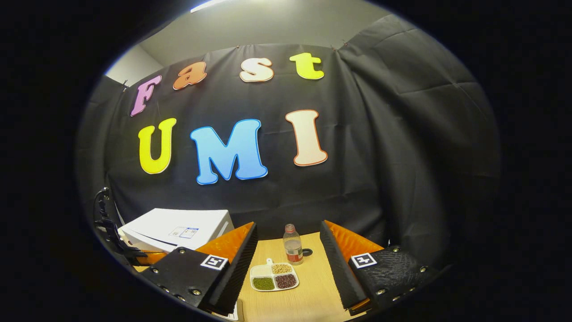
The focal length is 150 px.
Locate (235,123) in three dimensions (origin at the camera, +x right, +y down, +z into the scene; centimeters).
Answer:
(-24.7, -22.1, 63.4)

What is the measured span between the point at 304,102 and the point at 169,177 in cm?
84.1

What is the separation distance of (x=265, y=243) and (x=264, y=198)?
250mm

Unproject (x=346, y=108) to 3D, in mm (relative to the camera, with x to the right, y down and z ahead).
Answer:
(342, -364, 712)

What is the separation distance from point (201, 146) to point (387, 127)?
93.7cm

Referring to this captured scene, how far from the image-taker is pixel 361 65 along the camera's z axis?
0.585 meters

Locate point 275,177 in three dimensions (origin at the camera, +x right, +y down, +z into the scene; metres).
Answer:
(-0.053, 0.073, 0.673)

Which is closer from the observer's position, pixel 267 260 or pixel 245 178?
pixel 267 260

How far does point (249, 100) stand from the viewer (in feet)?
2.112

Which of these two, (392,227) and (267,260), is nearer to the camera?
(267,260)

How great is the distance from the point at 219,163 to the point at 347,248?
660mm

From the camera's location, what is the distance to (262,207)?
2.153 ft

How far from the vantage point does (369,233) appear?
630 millimetres

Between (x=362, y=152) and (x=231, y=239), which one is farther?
(x=362, y=152)

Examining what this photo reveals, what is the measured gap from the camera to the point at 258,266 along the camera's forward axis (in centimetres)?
38.9

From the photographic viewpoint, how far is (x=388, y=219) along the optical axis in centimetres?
58.7

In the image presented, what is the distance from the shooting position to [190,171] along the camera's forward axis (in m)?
0.592

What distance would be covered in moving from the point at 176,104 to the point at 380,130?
109.9cm

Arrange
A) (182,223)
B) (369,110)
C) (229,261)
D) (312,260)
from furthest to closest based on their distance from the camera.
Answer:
(369,110), (312,260), (182,223), (229,261)

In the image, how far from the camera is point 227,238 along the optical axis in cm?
10.5

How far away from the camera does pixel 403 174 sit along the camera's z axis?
51.8cm

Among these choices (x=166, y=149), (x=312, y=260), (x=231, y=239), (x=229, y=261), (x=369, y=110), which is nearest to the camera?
(x=229, y=261)

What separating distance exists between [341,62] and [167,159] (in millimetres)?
1262
